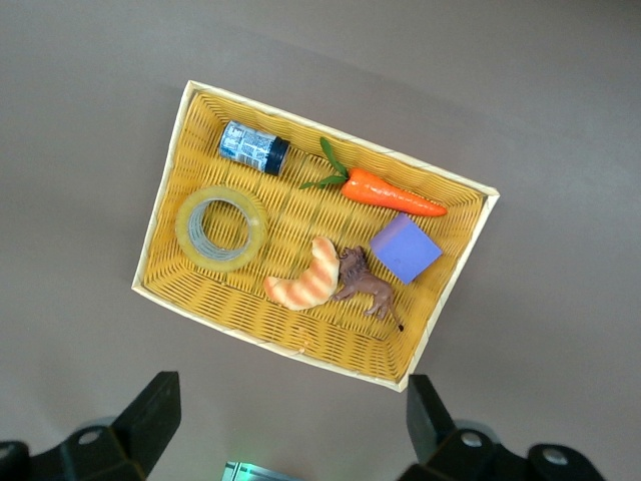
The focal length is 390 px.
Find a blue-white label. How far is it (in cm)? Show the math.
Pixel: (245, 145)
Edge pixels: (223, 137), (269, 153)
Size in the image = √((269 − 223)² + (153 − 137)²) = 49 px
Physical size ≈ 5.8 cm
Distance from the camera = focal length × physical size ÷ size in the image = 390 × 5.8 ÷ 49 = 46.2 cm
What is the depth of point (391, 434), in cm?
61.5
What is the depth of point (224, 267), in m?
0.505
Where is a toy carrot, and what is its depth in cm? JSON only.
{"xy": [364, 187], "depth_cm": 48.9}
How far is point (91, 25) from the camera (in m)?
0.494
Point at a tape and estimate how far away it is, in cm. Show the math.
Pixel: (203, 253)
Edge pixels: (176, 220), (265, 237)
Size in the image = √((265 − 176)² + (237 − 220)²) = 91 px
Physical size ≈ 11.5 cm
Distance from the camera = focal length × physical size ÷ size in the image = 390 × 11.5 ÷ 91 = 49.3 cm
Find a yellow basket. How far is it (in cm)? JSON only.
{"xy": [331, 336], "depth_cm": 54.9}
